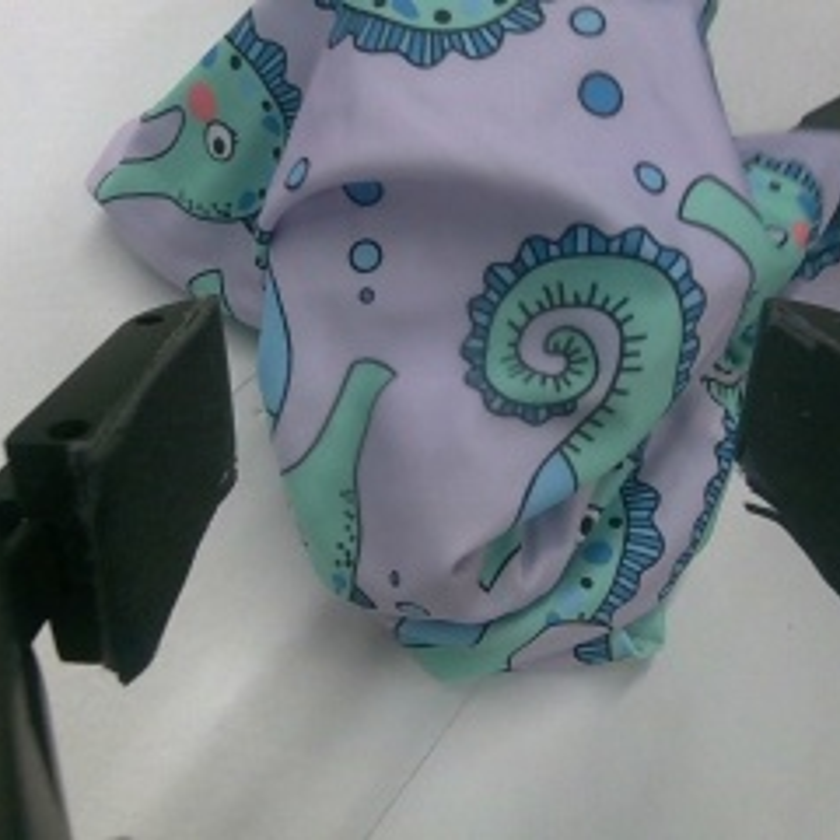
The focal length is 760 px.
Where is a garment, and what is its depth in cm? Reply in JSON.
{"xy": [449, 183], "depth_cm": 12.5}
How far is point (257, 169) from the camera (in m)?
0.175
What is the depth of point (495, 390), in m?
0.137
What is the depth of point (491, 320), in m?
0.135
